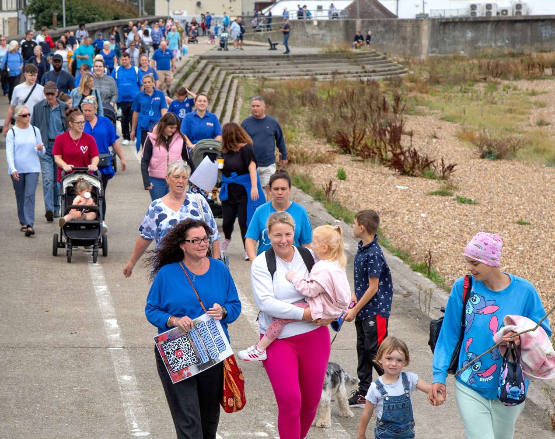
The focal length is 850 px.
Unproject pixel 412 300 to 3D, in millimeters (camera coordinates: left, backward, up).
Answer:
(-1583, -9946, -948)

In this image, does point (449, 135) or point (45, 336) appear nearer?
point (45, 336)

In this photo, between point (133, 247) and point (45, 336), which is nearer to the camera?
point (45, 336)

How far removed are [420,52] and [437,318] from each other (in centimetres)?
6128

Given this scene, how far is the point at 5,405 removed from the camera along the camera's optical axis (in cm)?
655

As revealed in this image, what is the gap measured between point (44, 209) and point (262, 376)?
290 inches

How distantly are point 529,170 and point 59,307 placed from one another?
51.4 feet

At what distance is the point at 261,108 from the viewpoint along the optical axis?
11791 millimetres

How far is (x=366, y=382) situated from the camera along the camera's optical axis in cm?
699

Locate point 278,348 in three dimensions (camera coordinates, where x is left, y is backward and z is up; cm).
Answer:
(-1, -558, -85)

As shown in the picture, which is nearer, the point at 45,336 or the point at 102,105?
the point at 45,336

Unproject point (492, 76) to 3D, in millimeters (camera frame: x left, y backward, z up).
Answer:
(-12155, -48163, 8070)

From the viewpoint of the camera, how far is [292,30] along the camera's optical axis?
6579 centimetres

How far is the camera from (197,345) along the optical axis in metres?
5.33

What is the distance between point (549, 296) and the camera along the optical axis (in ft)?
37.8

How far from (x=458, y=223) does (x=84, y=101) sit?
715 cm

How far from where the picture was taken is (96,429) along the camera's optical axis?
20.4 feet

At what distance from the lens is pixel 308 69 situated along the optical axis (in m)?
47.2

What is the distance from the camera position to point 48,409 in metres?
6.52

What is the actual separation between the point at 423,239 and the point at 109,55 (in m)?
13.6

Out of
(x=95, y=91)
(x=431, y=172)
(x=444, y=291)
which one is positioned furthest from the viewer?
(x=431, y=172)

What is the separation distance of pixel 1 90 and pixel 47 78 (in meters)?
10.2

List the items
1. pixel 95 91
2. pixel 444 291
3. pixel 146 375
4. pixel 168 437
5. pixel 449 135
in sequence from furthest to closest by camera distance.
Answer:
1. pixel 449 135
2. pixel 95 91
3. pixel 444 291
4. pixel 146 375
5. pixel 168 437
